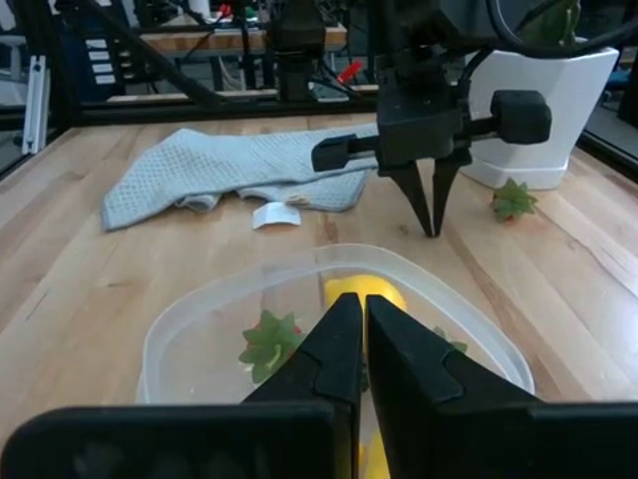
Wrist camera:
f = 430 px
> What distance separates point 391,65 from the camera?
The distance between the lens and point 391,65 is 32.3 centimetres.
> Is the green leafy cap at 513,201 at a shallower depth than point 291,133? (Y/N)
Y
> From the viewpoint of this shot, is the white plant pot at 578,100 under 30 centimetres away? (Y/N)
N
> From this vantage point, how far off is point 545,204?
From where the picture was taken, point 545,204 is about 43.6 centimetres away.
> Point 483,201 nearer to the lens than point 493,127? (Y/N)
N
